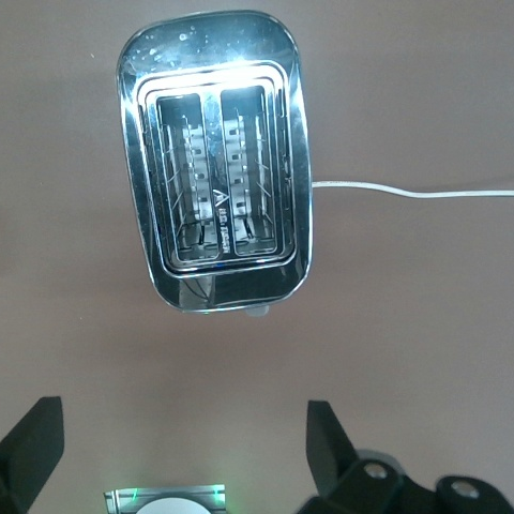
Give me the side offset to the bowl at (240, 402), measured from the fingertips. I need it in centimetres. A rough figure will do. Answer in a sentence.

There isn't a bowl in this view.

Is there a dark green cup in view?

No

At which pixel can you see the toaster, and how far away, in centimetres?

(213, 161), 35 cm

